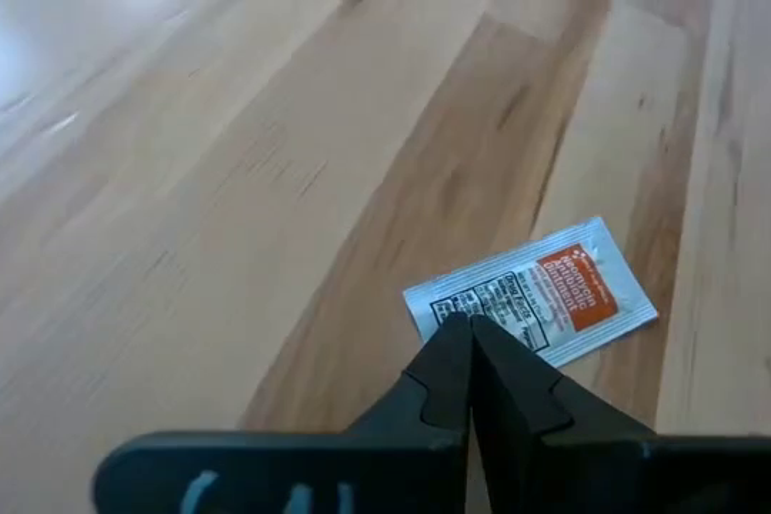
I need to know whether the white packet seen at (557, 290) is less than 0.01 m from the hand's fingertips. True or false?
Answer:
False
